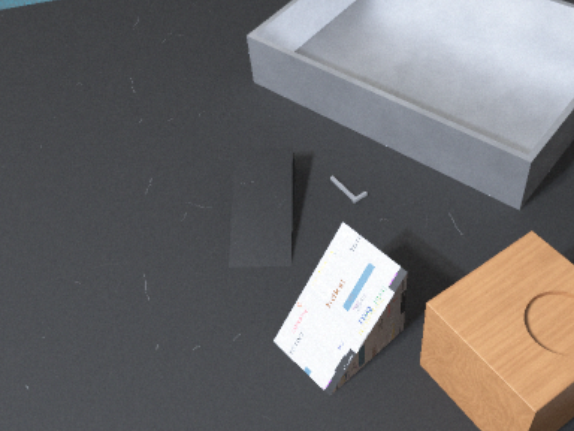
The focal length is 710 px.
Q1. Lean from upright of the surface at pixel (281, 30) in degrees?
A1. 0 deg

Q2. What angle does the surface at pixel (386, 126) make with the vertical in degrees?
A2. 0 deg

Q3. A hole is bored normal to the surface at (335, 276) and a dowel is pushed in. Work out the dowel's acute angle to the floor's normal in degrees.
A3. 44 deg

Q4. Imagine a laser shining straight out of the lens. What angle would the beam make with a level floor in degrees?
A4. 50 deg

